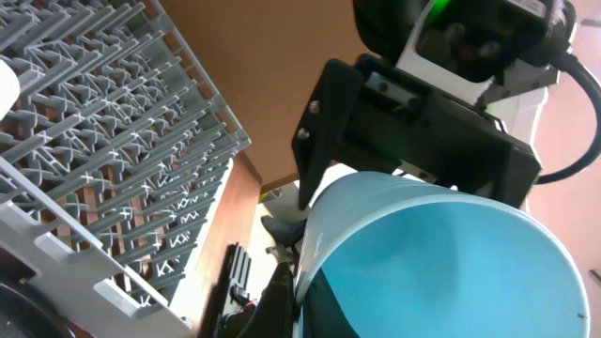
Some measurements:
What's the distance between the surface at (277, 157) and the surface at (350, 32)? About 39.3 centimeters, straight-line.
camera to the surface at (350, 32) distance pls It's roughly 68.3 centimeters from the lens.
distance from camera to the surface at (279, 302)? The depth is 6.8 centimeters.
In terms of distance from the camera, does the surface at (277, 157) exceed the surface at (149, 105)? Return a boolean. true
For this photo, is the surface at (347, 255) or the surface at (409, 76) closer to the camera? The surface at (347, 255), it seems.
Compute the depth of the surface at (238, 245) in camera coordinates. Maybe 67.5 centimeters.
